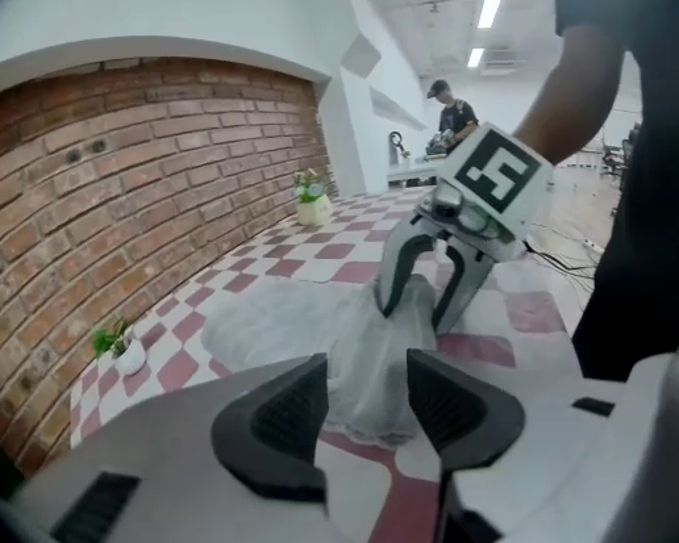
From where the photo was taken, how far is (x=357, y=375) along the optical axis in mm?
165

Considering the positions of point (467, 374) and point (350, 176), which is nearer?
point (467, 374)

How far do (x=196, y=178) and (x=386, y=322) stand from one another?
2.285ft

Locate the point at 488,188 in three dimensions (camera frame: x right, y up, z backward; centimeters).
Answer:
(11.4, 6.3, -11.9)

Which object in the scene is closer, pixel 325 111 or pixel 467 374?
pixel 467 374

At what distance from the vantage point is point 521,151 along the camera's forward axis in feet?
0.31

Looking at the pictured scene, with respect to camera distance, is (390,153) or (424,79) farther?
(424,79)

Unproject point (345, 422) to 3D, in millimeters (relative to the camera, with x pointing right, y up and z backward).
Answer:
(2, -122, -140)

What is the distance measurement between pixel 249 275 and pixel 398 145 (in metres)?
2.48

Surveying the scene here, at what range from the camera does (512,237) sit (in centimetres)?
13.4

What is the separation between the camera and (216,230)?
0.61m

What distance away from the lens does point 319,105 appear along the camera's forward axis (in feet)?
3.11

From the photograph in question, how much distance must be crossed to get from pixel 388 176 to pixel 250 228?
1236 mm

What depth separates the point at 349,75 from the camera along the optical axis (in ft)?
2.78

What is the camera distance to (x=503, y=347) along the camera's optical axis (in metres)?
0.15

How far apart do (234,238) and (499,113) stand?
5731 mm

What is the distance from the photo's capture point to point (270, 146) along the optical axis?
0.75 meters

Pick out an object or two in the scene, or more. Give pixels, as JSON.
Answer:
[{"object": "bunched towel", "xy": [375, 360]}]
